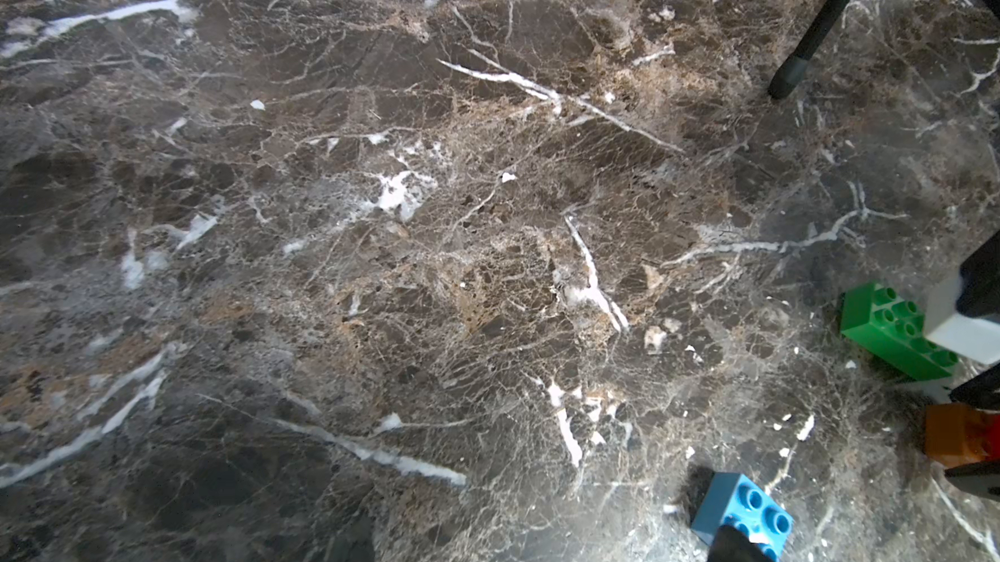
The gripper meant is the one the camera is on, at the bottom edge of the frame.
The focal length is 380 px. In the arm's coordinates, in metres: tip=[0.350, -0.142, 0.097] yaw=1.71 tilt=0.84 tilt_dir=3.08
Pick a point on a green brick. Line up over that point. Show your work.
Green brick: pixel (882, 320)
Going straight down, the gripper lands at: (493, 513)
Offset right in the picture ~ 0.231 m
Offset up in the picture ~ 0.097 m
Picture right, in the arm's axes = (cos(yaw), sin(yaw)) = (cos(1.71), sin(1.71)) = (-0.139, 0.990)
Picture up, in the arm's axes = (-sin(yaw), cos(yaw)) = (-0.990, -0.139)
Move = offset right * picture right + offset up * picture up = 0.231 * (-0.139, 0.990) + 0.097 * (-0.990, -0.139) = (-0.128, 0.215) m
New position = tip + move = (0.350, -0.142) + (-0.128, 0.215) = (0.222, 0.073) m
Length of the move = sqrt((-0.128)**2 + 0.215**2) = 0.250 m
Lined up already (within 0.02 m)? 0.250 >= 0.02, so no
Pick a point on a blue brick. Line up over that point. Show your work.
Blue brick: pixel (736, 503)
Going straight down, the gripper lands at: (493, 513)
Offset right in the picture ~ 0.112 m
Offset up in the picture ~ 0.004 m
Picture right, in the arm's axes = (cos(yaw), sin(yaw)) = (cos(1.71), sin(1.71)) = (-0.139, 0.990)
Picture up, in the arm's axes = (-sin(yaw), cos(yaw)) = (-0.990, -0.139)
Move = offset right * picture right + offset up * picture up = 0.112 * (-0.139, 0.990) + 0.004 * (-0.990, -0.139) = (-0.020, 0.110) m
New position = tip + move = (0.350, -0.142) + (-0.020, 0.110) = (0.330, -0.032) m
Length of the move = sqrt((-0.020)**2 + 0.110**2) = 0.112 m
Lined up already (within 0.02 m)? 0.112 >= 0.02, so no
